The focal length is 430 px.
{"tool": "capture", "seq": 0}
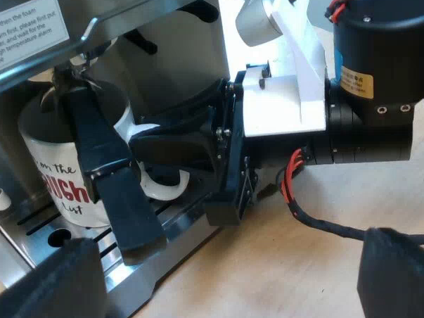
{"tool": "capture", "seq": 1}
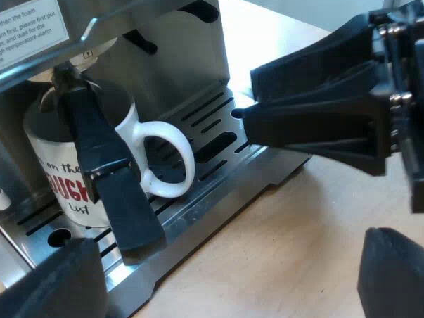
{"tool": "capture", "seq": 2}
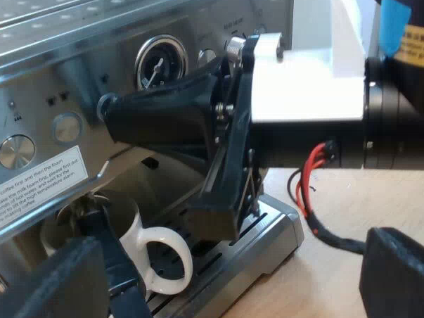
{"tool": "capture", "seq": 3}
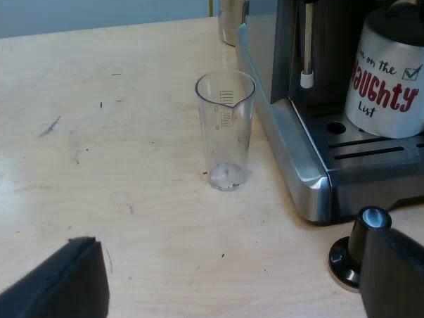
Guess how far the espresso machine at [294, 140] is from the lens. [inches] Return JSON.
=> {"value_in": 16.0}
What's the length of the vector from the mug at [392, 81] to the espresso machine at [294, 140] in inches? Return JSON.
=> {"value_in": 3.9}
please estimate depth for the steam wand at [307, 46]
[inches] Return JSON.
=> {"value_in": 15.6}
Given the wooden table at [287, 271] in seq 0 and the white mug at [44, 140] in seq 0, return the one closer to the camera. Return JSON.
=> {"value": "white mug"}
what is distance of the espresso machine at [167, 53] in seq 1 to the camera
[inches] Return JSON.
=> {"value_in": 16.7}
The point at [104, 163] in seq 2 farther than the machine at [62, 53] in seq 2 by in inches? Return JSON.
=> {"value_in": 1.8}
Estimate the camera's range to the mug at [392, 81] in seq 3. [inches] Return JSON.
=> {"value_in": 14.0}
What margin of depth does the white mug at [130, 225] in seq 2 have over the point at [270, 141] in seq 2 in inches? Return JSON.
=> {"value_in": 6.2}
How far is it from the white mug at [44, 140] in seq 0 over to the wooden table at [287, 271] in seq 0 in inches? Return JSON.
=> {"value_in": 9.1}
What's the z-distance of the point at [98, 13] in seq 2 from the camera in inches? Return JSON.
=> {"value_in": 10.0}
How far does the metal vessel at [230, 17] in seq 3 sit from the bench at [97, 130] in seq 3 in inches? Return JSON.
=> {"value_in": 9.7}
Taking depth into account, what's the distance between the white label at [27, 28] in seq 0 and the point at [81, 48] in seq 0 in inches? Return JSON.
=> {"value_in": 1.2}
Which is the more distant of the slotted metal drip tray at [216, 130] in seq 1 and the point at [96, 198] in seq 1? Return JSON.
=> {"value": "slotted metal drip tray at [216, 130] in seq 1"}
